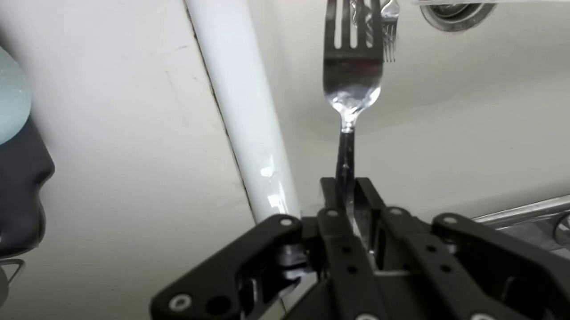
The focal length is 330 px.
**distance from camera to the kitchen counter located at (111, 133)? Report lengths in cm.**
approximately 28.3 cm

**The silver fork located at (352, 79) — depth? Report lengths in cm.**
approximately 15.6 cm

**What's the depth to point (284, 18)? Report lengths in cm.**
approximately 40.3 cm

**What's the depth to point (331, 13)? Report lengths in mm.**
approximately 160 mm

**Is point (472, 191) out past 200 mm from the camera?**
yes

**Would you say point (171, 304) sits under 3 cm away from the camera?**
no

